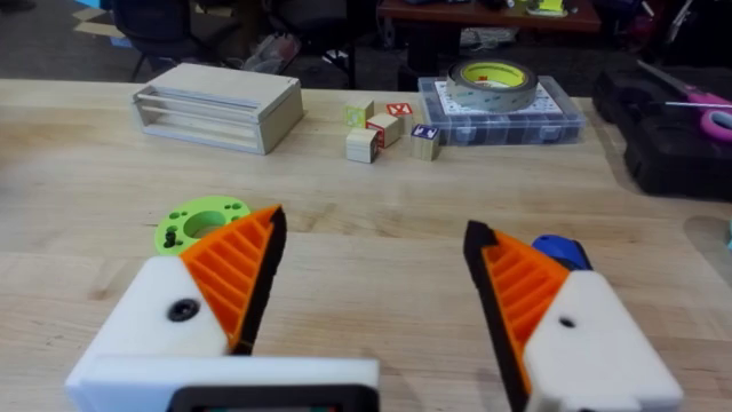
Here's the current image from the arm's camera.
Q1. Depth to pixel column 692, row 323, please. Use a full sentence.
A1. The depth of pixel column 692, row 323 is 32.8 centimetres.

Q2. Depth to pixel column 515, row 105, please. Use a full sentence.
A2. The depth of pixel column 515, row 105 is 51.5 centimetres.

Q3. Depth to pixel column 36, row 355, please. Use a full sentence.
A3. The depth of pixel column 36, row 355 is 30.8 centimetres.

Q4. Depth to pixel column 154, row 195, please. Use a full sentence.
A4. The depth of pixel column 154, row 195 is 45.0 centimetres.

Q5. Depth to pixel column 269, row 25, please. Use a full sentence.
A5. The depth of pixel column 269, row 25 is 295.3 centimetres.

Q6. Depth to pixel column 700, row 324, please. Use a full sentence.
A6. The depth of pixel column 700, row 324 is 32.7 centimetres.

